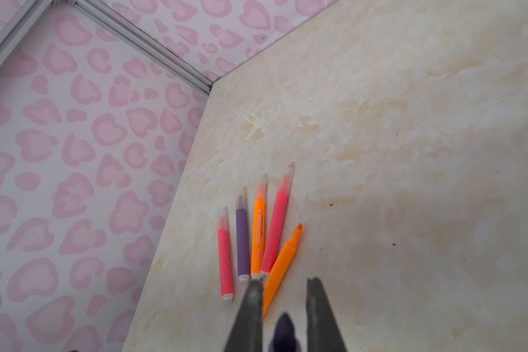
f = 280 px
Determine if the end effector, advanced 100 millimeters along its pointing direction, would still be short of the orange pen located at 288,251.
yes
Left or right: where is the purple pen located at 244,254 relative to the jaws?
left
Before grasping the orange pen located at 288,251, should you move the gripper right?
yes
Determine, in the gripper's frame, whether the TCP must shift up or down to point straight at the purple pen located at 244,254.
down
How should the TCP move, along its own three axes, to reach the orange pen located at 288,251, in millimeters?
11 millimeters right, 170 millimeters down, 172 millimeters forward
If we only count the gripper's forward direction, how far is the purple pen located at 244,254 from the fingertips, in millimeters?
around 209 millimeters
